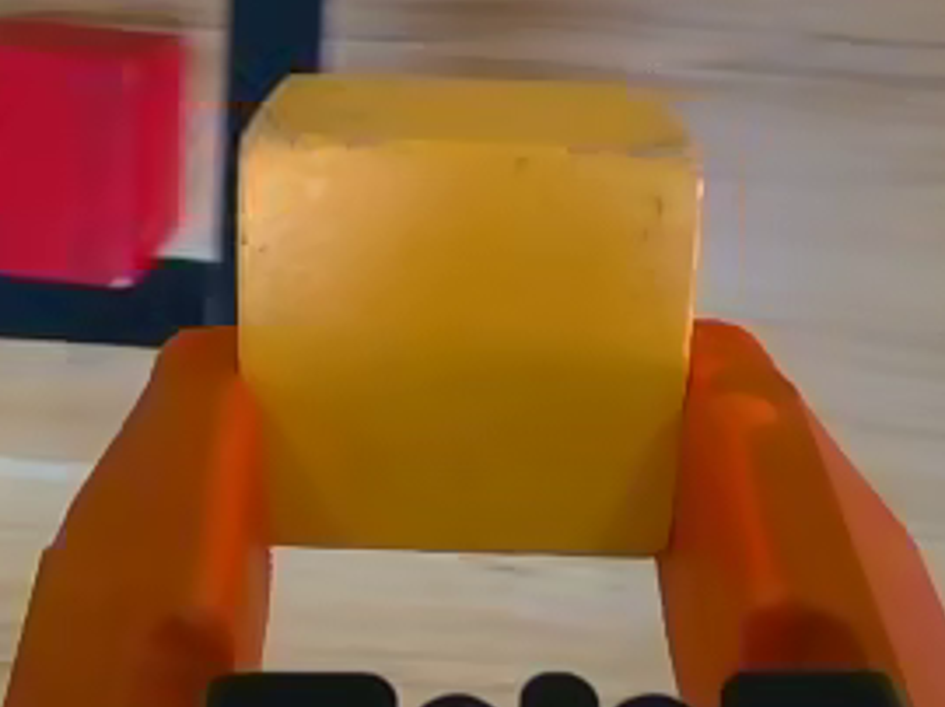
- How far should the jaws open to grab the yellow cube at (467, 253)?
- It's about 4.2 cm across.
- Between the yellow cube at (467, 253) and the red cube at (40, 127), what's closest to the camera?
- Pretty sure it's the yellow cube.
